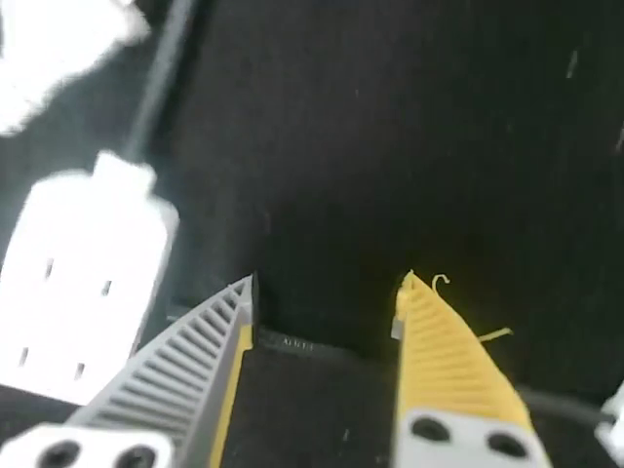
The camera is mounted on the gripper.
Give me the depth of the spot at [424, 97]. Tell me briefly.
About 12.3 centimetres from the camera.

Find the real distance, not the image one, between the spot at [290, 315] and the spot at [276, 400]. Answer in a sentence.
They're about 2.8 centimetres apart.

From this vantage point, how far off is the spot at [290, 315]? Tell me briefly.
About 14.1 centimetres.

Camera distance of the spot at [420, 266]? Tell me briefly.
About 13.7 centimetres.

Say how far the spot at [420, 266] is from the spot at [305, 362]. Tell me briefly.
Close to 4.7 centimetres.

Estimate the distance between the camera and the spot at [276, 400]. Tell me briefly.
About 14.3 centimetres.

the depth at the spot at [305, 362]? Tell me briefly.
Close to 13.9 centimetres.

